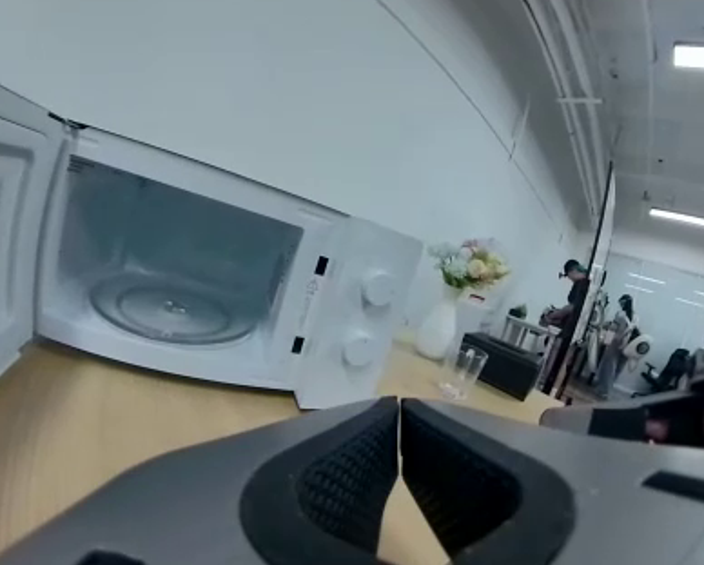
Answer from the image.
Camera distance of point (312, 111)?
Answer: 39.6 inches.
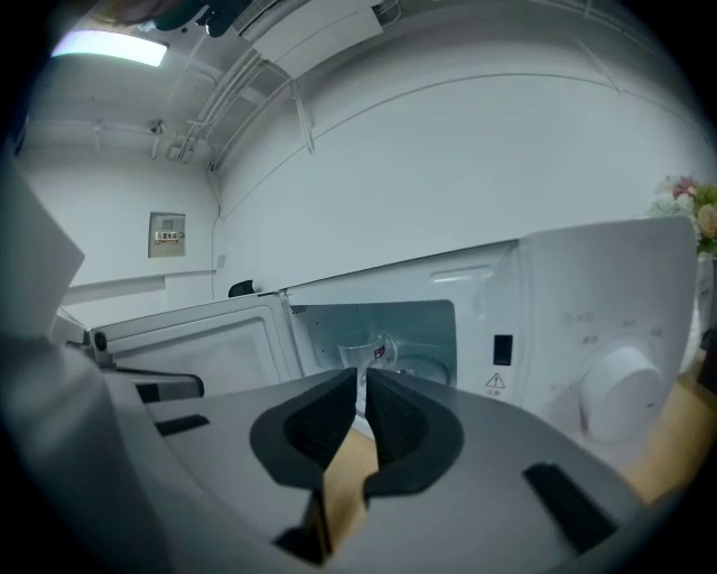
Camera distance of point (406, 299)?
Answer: 5.2 inches.
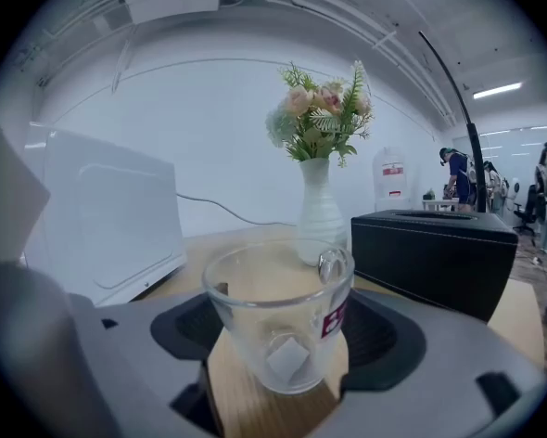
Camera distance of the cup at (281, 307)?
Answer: 2.0 inches.
